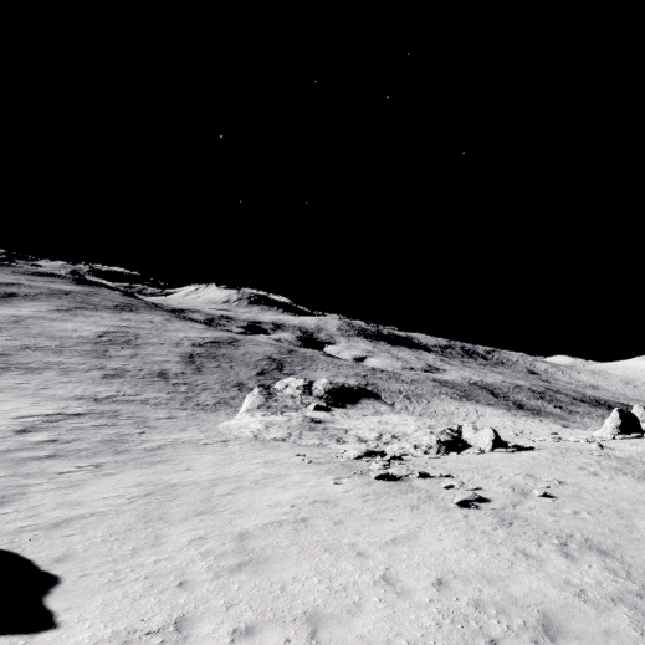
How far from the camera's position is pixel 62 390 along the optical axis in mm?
40733

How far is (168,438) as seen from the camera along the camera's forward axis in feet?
86.1

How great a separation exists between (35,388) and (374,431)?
114 ft

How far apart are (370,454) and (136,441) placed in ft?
49.3

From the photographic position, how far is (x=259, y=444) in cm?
2785

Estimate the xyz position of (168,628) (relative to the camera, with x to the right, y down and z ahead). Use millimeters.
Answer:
(-2509, 5012, 6117)

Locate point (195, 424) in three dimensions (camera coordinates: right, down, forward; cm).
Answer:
(-1112, 917, 3412)

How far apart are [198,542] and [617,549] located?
1089cm

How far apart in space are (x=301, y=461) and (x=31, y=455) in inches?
522

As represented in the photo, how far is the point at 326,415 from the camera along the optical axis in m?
42.5

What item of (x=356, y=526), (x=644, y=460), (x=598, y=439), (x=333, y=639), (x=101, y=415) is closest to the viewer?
(x=333, y=639)

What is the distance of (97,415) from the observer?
104ft

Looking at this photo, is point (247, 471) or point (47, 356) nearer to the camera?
point (247, 471)

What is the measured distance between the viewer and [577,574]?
8.63 metres

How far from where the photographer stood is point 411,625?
20.9 feet

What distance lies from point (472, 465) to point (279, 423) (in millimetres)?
16805

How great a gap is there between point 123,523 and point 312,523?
210 inches

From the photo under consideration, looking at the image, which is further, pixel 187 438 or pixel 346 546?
pixel 187 438

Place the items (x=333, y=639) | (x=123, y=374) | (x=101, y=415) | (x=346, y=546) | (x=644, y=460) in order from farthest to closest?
(x=123, y=374)
(x=101, y=415)
(x=644, y=460)
(x=346, y=546)
(x=333, y=639)

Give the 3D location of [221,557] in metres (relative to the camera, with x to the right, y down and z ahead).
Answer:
(-2.34, 5.51, 8.86)

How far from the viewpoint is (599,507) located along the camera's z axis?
14140 mm

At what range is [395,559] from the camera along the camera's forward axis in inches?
357

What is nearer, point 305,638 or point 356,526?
point 305,638
